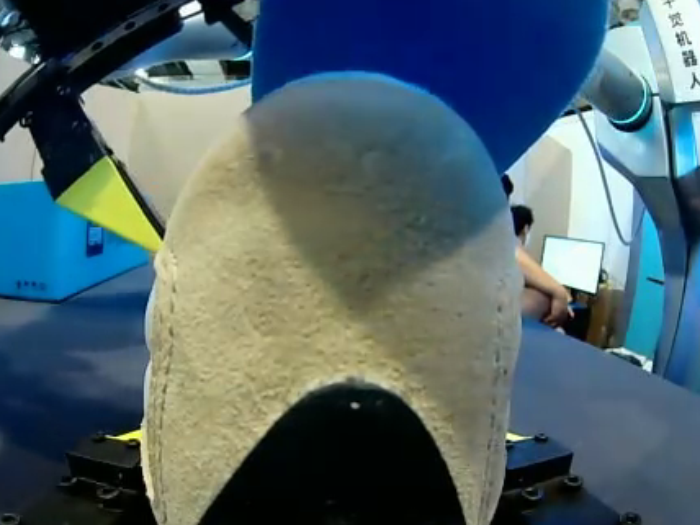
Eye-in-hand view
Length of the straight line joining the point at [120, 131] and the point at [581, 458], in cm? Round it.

292 centimeters

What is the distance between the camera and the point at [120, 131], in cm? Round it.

208 centimeters

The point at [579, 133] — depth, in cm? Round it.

267 centimeters

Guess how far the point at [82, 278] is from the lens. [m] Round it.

0.35 meters

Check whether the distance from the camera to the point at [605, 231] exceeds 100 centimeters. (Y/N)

Y

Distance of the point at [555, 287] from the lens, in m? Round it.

1.08 meters

